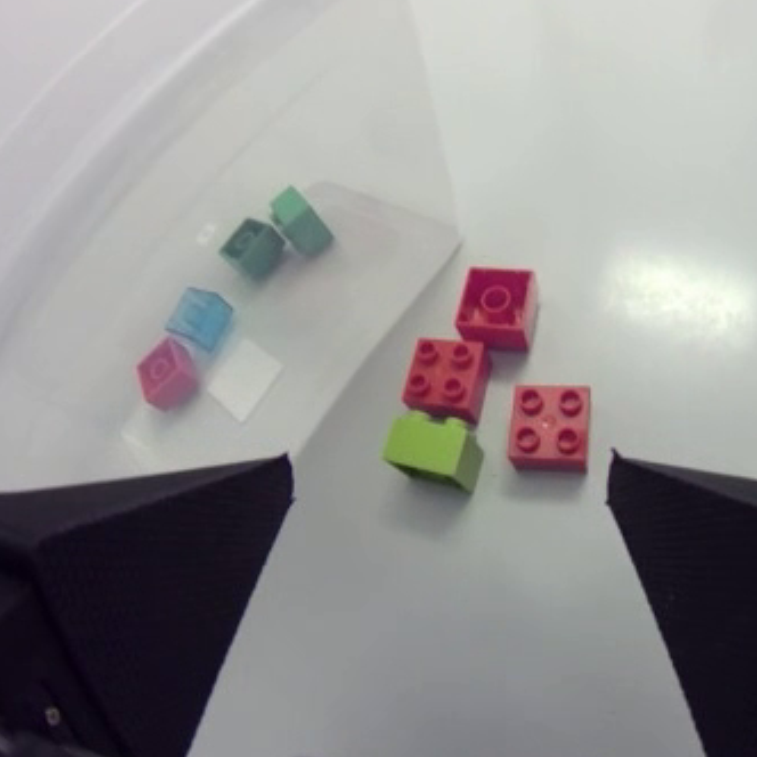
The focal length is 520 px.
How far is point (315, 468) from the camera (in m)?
0.242
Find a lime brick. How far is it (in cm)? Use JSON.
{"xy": [432, 445], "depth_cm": 19.8}
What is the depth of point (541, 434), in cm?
19.9
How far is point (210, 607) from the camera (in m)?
0.069
